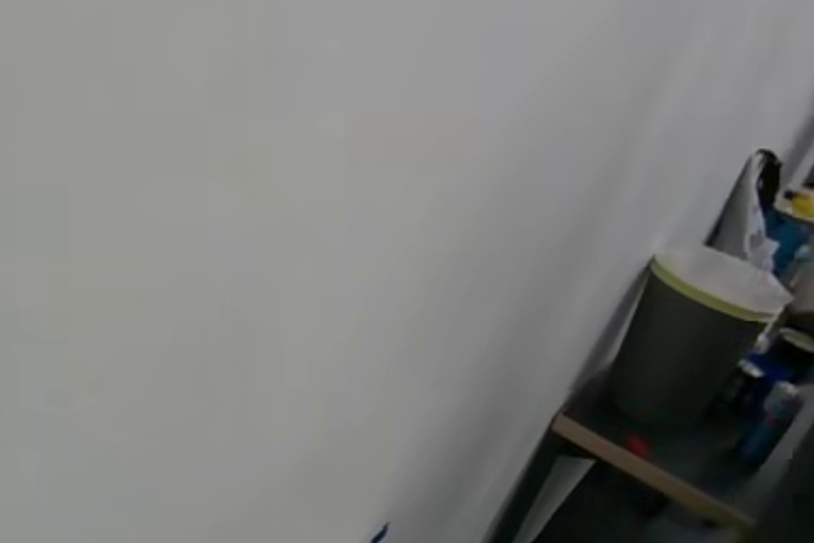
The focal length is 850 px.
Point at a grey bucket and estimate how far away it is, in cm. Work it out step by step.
Location: (688, 326)
Edge pixels: (648, 423), (731, 258)
Apparent size = sqrt((731 - 648)^2 + (423 - 258)^2) = 185 px
Actual size ≈ 28.8 cm
Depth = focal length * actual size / apparent size = 850 * 28.8 / 185 = 132.3 cm
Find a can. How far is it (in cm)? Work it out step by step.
Location: (782, 406)
Edge pixels: (745, 463), (792, 386)
Apparent size = sqrt((792 - 745)^2 + (463 - 386)^2) = 90 px
Actual size ≈ 13.9 cm
Depth = focal length * actual size / apparent size = 850 * 13.9 / 90 = 131.3 cm
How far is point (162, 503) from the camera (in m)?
0.408
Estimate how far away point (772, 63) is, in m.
1.291
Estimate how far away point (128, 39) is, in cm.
25.4
